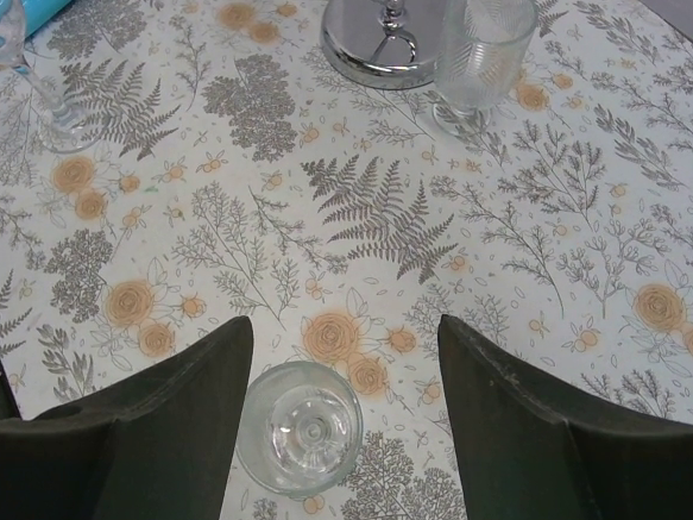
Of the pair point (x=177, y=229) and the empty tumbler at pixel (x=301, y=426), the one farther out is point (x=177, y=229).
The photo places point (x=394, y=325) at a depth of 37.2 cm.
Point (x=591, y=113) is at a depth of 44.1 cm.
